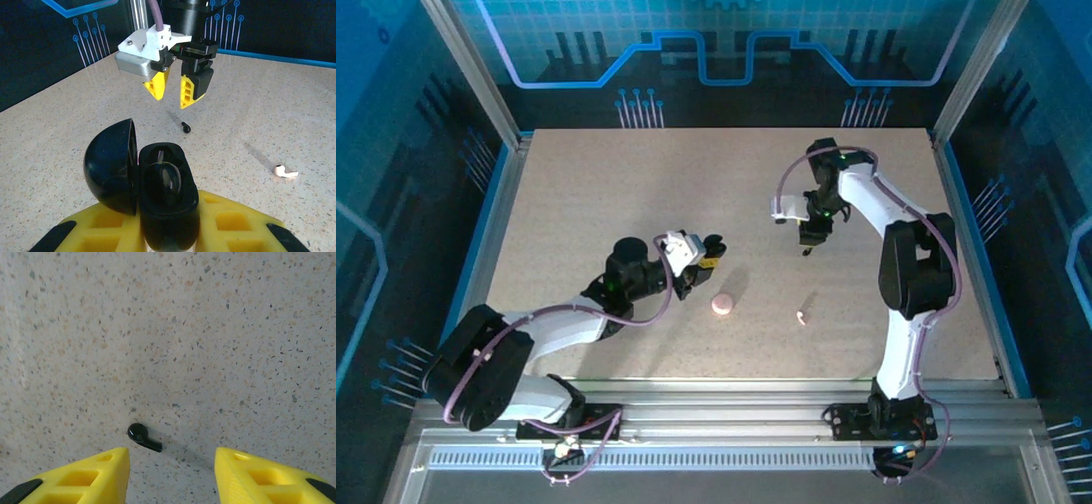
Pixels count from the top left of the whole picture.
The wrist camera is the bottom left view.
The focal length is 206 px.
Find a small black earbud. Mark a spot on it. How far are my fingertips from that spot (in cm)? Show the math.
Where the fingertips would meet: at (171, 456), depth ≈ 9.3 cm
Small black earbud: at (143, 437), depth ≈ 14.9 cm
Forward = object depth - fingertip depth = 14.9 - 9.3 = 5.6 cm
Right of the fingertips ≈ -2.0 cm
Down from the fingertips ≈ 0.7 cm
Distance = sqrt(forward^2 + right^2 + down^2) = sqrt(5.6^2 + (-2.0)^2 + 0.7^2) = 6.0 cm
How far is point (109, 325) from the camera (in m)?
0.14
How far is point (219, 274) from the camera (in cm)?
14.0
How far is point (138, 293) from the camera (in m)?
0.14
